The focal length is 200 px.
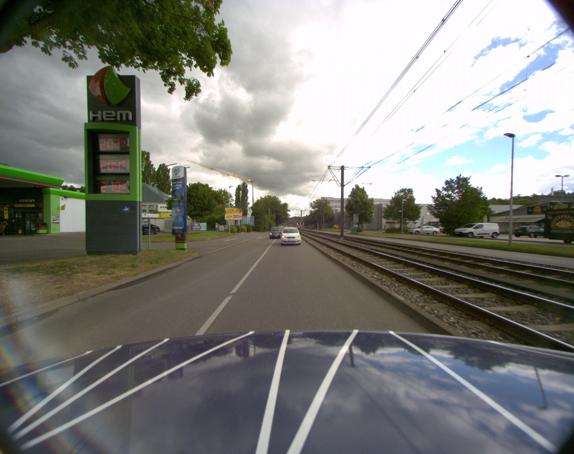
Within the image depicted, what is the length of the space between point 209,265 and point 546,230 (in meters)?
25.6

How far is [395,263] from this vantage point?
810cm

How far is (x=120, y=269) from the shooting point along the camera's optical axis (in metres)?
6.81

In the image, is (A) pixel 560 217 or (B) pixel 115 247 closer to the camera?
(B) pixel 115 247

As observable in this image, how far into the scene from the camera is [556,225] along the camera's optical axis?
15.8 meters

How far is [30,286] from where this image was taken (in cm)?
460

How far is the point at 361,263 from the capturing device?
25.3ft

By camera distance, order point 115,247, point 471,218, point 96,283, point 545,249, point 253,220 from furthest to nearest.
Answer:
point 253,220 → point 471,218 → point 545,249 → point 115,247 → point 96,283

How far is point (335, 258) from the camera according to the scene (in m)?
9.60

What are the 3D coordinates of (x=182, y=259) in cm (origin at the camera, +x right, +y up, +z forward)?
(-501, -141, 953)

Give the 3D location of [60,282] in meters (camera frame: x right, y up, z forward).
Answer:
(-5.79, -1.35, 5.13)

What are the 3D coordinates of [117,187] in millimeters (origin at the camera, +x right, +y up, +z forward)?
(-7122, 1750, 8428)

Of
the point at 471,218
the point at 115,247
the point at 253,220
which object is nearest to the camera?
the point at 115,247

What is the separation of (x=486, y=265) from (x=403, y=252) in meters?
3.49

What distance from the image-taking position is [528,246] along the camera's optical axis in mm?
14414

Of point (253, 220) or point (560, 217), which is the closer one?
point (560, 217)

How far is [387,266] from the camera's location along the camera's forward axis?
26.3 ft

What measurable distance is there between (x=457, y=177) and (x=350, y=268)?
96.0 feet

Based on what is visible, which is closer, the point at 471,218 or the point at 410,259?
the point at 410,259

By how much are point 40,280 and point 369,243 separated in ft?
63.6

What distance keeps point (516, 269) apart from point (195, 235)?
85.9 ft

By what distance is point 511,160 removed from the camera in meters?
14.6

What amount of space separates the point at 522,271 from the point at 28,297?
44.7ft
